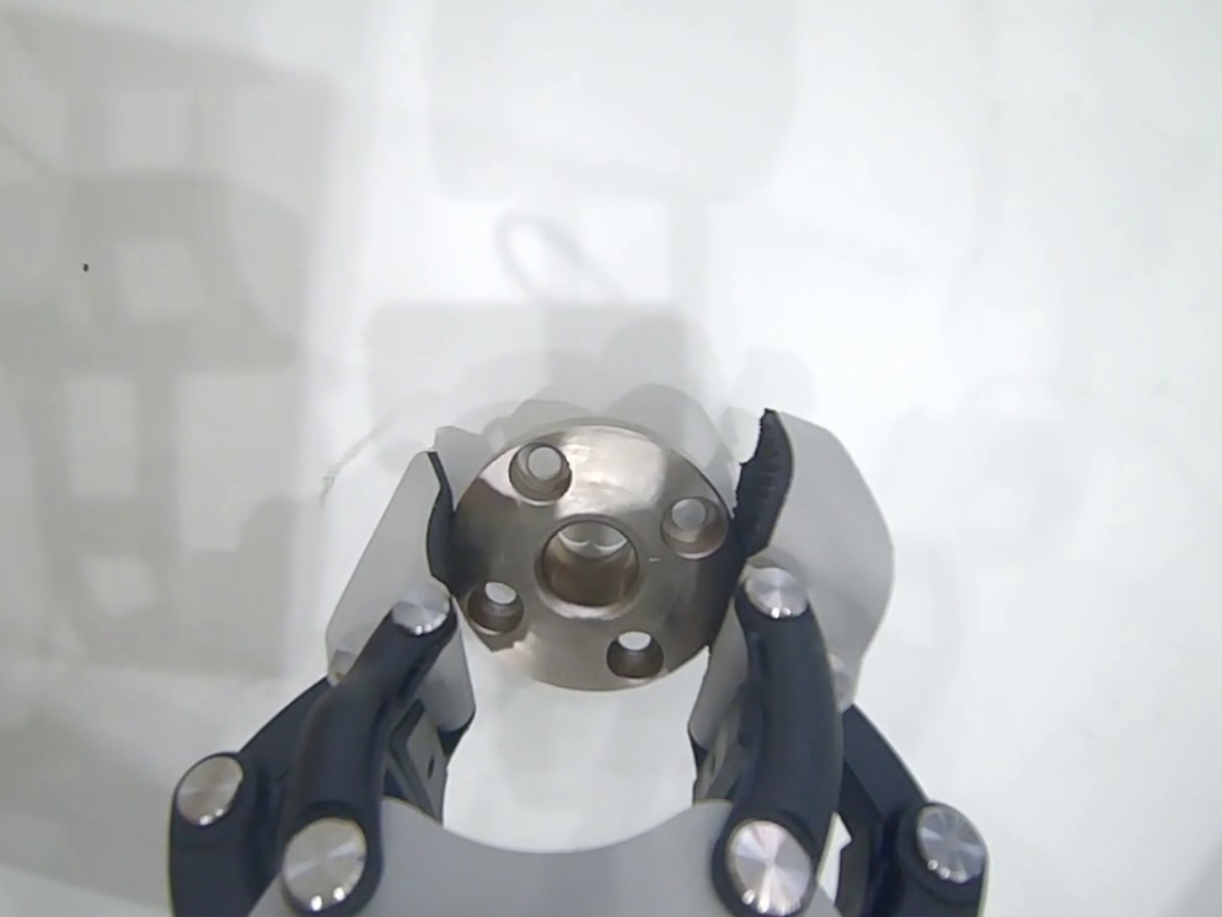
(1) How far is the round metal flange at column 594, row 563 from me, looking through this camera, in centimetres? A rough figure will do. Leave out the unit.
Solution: 10
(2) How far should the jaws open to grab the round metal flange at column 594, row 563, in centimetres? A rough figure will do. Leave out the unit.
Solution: 4
